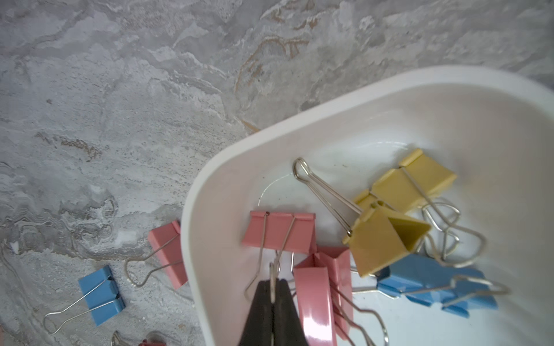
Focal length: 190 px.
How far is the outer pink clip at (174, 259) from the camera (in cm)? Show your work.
Real size ≈ 4.9 cm
Opposite edges: (161, 226), (184, 283)
Size in the image = sqrt((184 - 161)^2 + (283 - 226)^2) = 61 px
Depth = focal length * real size / size in the image = 190 * 4.9 / 61 = 15.3 cm
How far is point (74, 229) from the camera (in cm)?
23.2
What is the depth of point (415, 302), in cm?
12.6
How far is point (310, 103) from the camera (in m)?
0.140
